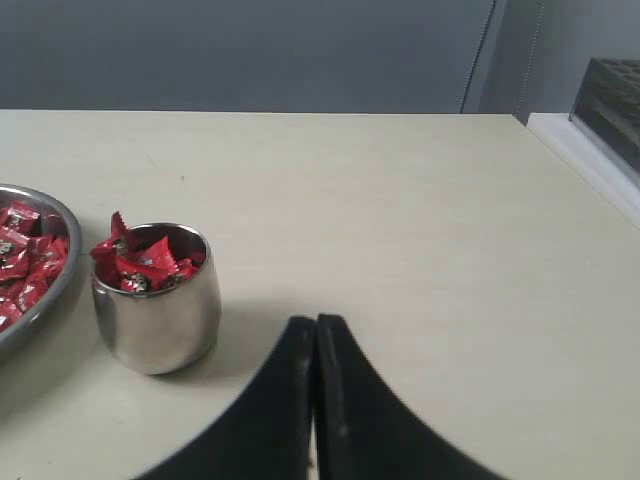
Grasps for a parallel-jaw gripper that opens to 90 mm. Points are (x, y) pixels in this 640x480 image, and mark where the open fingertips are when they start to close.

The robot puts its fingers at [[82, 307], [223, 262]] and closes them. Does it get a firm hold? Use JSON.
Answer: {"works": true}

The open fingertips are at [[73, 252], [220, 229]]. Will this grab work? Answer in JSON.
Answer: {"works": false, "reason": "slips"}

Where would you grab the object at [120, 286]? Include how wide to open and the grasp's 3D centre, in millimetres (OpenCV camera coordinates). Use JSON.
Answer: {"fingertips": [[73, 297], [232, 266]], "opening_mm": 90, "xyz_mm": [-96, 37, 293]}

